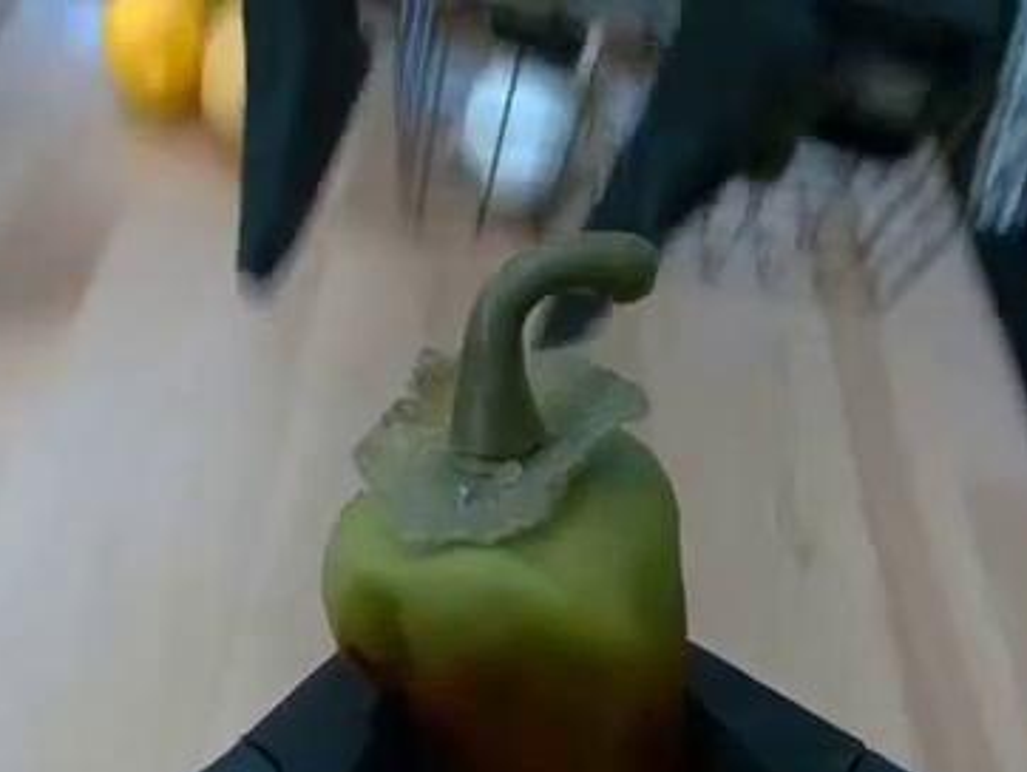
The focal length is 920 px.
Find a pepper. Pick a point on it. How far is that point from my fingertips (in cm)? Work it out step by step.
Where the fingertips would meet: pixel (524, 680), depth ≈ 11.0 cm
Pepper: pixel (503, 563), depth ≈ 8.1 cm
Forward = object depth − fingertip depth = 8.1 − 11.0 = -2.9 cm
Right of the fingertips ≈ -0.4 cm
Down from the fingertips ≈ -1.5 cm
Distance = √(forward² + right² + down²) = √((-2.9)² + (-0.4)² + (-1.5)²) = 3.3 cm
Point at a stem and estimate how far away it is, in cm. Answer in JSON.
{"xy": [605, 265], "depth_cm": 8.6}
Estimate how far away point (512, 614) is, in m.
0.080
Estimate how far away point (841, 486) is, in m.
0.373
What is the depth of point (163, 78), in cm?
42.5
